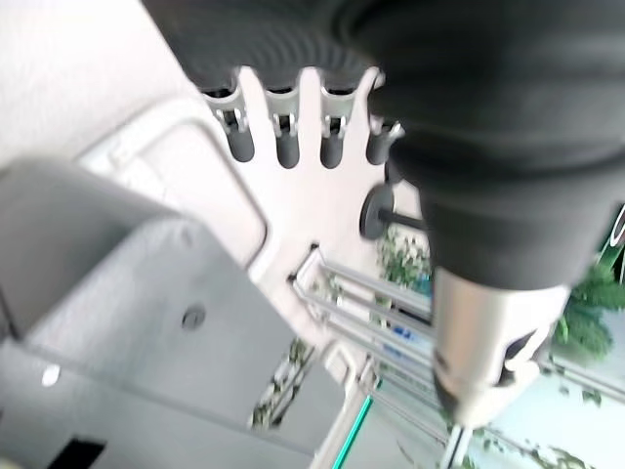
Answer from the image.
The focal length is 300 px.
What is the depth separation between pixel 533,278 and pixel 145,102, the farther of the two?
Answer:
About 20.0 in.
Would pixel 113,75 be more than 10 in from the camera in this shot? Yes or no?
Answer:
Yes.
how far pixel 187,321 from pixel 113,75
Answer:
About 19.7 in.
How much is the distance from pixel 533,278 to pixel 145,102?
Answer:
About 27.5 in.
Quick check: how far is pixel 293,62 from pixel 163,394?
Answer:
About 12.9 in.
